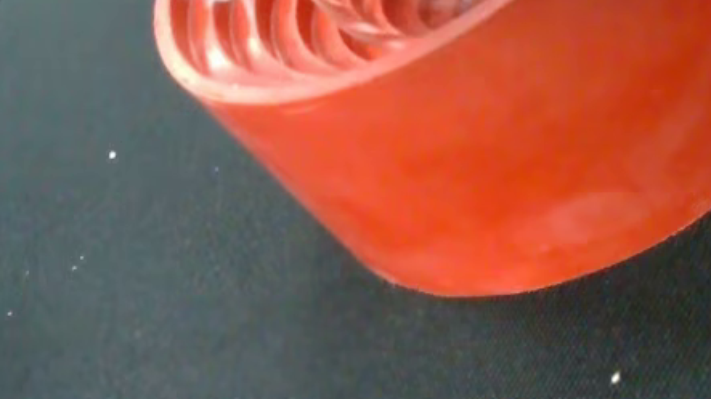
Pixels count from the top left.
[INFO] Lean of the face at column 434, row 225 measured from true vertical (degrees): 1°
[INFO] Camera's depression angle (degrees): 39°
